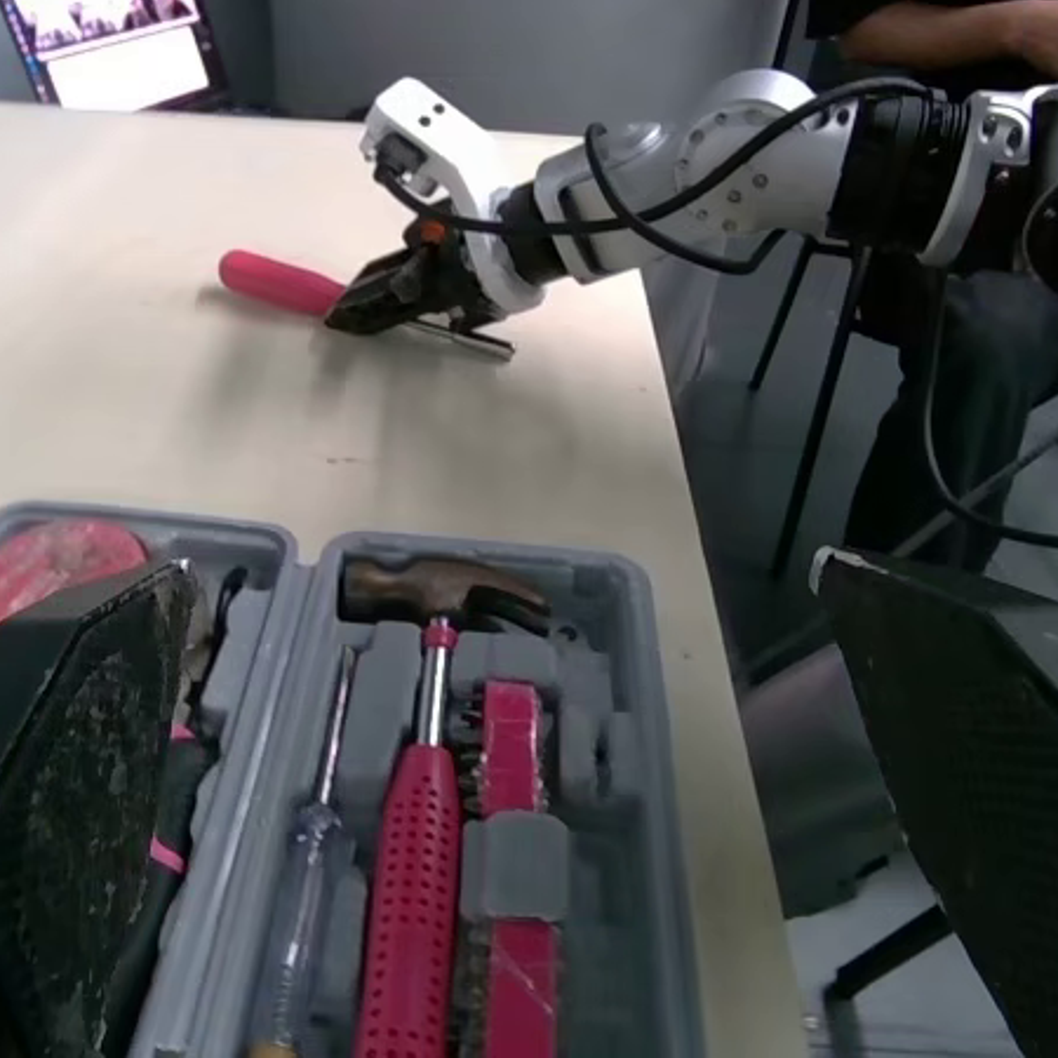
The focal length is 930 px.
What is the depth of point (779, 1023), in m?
0.232
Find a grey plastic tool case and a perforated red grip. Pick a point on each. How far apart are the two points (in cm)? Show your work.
Grey plastic tool case: at (626, 988), depth ~ 22.9 cm
Perforated red grip: at (407, 962), depth ~ 22.5 cm
Offset across the image ~ 5.5 cm
Depth offset = 22.9 - 22.5 = 0.4 cm
Total distance = sqrt(offset across the image**2 + depth offset**2) = sqrt(5.5**2 + 0.4**2) = 5.5 cm
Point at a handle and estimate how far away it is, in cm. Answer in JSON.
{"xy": [288, 288], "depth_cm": 49.6}
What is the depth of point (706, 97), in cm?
35.6
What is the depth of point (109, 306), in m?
0.504
